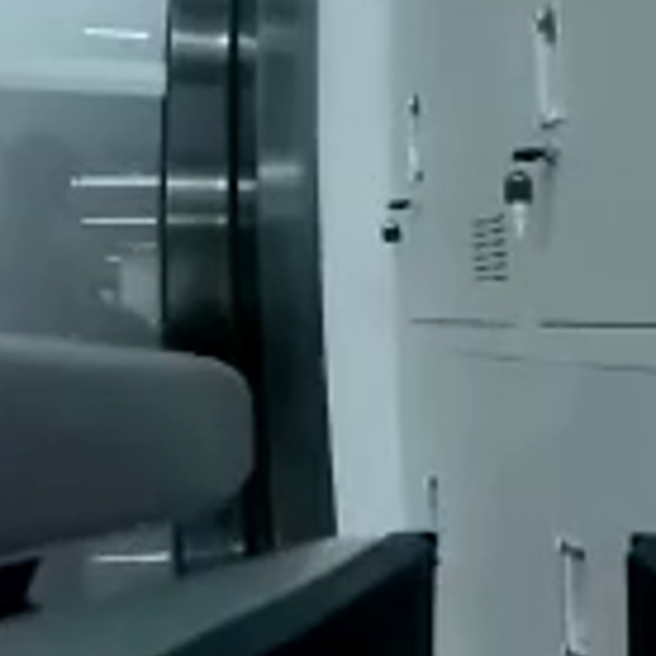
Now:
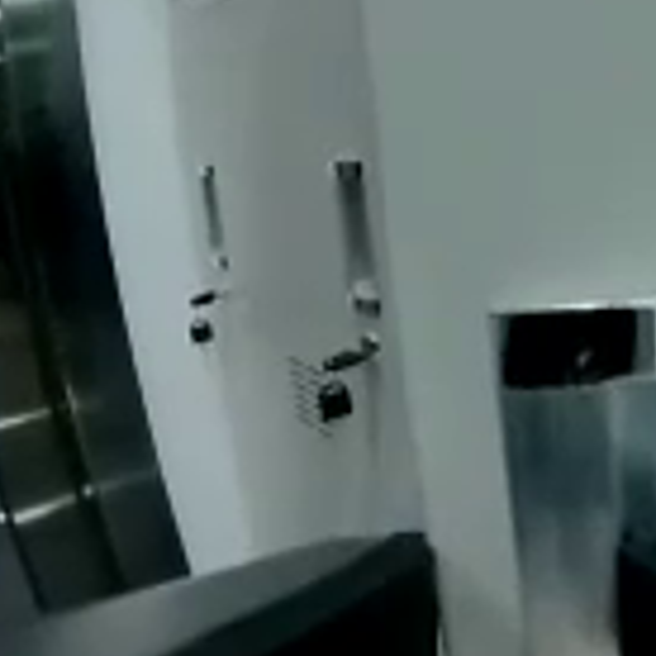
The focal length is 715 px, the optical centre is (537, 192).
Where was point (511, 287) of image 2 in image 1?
out of view
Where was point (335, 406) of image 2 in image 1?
out of view
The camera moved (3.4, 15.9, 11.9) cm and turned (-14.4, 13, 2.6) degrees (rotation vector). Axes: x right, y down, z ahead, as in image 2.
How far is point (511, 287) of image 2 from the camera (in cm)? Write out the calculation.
Same point in image 1: out of view, so can't triangulate
Depth by eye ≈ 36.2 cm
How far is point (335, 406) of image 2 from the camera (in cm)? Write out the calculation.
Same point in image 1: out of view, so can't triangulate
Depth by eye ≈ 45.9 cm
